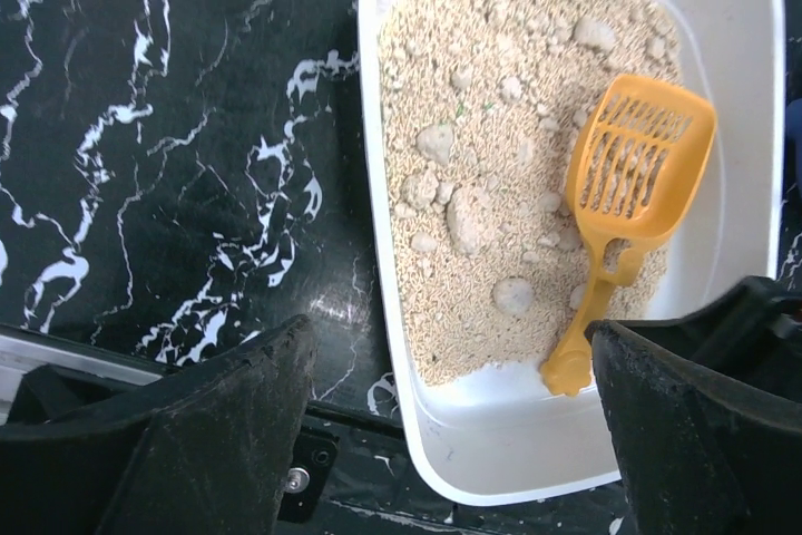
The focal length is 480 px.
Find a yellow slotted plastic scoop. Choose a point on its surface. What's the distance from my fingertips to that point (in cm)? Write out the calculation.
Where the fingertips would meet: pixel (452, 329), depth ≈ 14.9 cm
Yellow slotted plastic scoop: pixel (647, 134), depth ≈ 35.3 cm
Forward = object depth − fingertip depth = 35.3 − 14.9 = 20.4 cm
Right of the fingertips ≈ 14.0 cm
Down from the fingertips ≈ -11.9 cm
Total distance = √(forward² + right² + down²) = √(20.4² + 14.0² + (-11.9)²) = 27.5 cm
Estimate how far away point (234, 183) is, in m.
0.31
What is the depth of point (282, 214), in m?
0.32
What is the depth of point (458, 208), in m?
0.32
